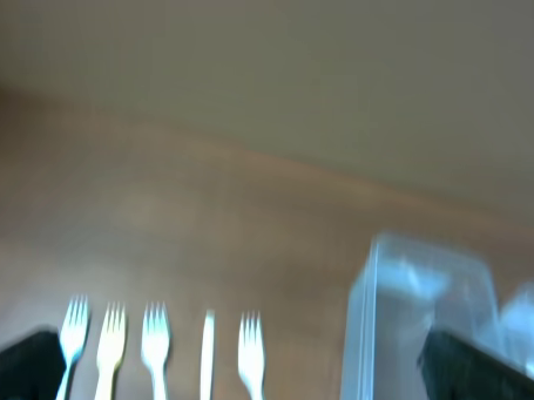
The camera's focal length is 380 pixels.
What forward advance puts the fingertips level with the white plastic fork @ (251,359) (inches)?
Roughly 9.1 in
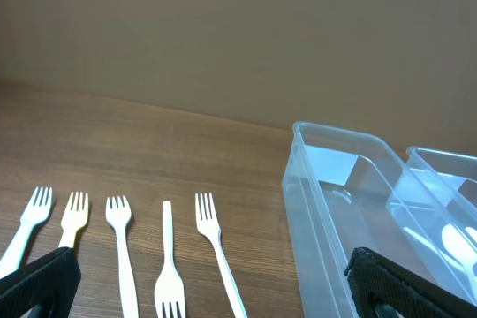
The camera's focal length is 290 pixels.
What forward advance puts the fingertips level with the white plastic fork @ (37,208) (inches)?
Roughly 7.5 in
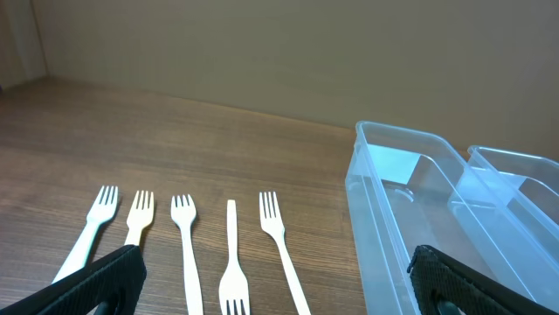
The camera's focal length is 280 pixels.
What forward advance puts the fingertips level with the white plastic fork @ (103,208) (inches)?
Roughly 7.4 in
